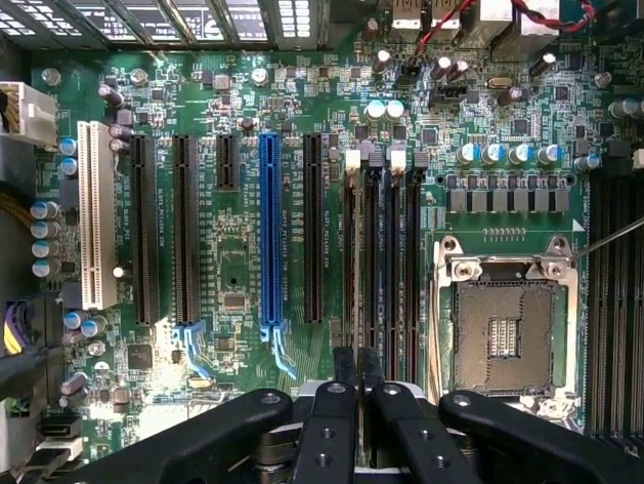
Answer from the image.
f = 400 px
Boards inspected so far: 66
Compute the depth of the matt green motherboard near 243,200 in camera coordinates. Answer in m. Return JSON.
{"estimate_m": 0.196}
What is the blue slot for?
It's an expansion slot for plugging in a card, such as a graphics card.
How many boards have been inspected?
66 boards
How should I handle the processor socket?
Keep everything off its delicate contacts and touch only the metal frame.
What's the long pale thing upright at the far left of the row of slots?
It's a cream-coloured PCI expansion slot.
